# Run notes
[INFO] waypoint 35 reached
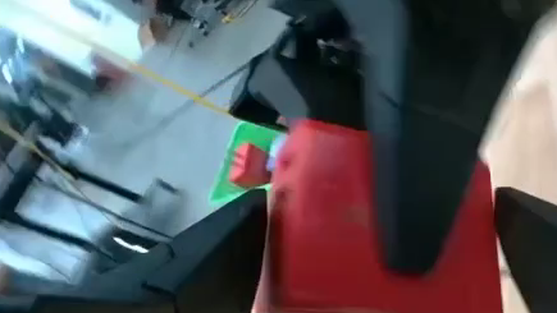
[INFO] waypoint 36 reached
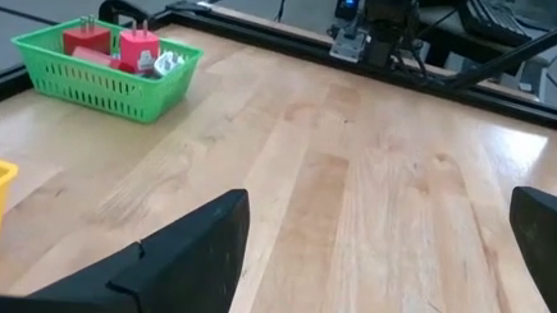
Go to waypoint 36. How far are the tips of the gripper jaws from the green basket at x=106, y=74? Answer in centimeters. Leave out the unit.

38.8

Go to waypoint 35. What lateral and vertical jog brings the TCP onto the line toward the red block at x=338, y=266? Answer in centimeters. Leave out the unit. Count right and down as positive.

(-1.0, +0.6)

